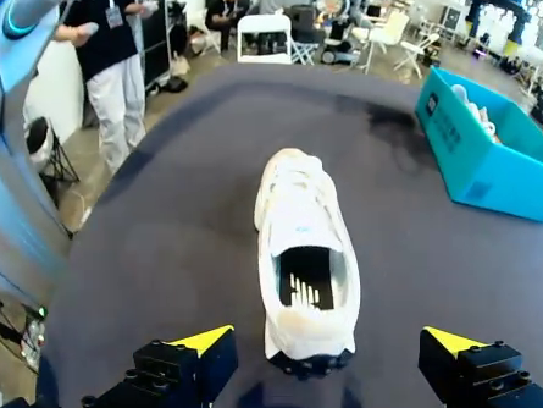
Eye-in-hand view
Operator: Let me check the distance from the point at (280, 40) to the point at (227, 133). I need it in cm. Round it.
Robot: Estimated: 224cm.
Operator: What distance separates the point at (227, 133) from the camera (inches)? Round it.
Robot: About 20in.
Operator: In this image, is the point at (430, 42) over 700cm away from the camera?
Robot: nope
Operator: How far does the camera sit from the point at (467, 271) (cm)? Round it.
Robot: Roughly 28cm from the viewpoint.
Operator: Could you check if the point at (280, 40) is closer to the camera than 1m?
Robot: nope
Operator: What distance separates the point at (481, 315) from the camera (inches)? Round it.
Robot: It's about 9in away.
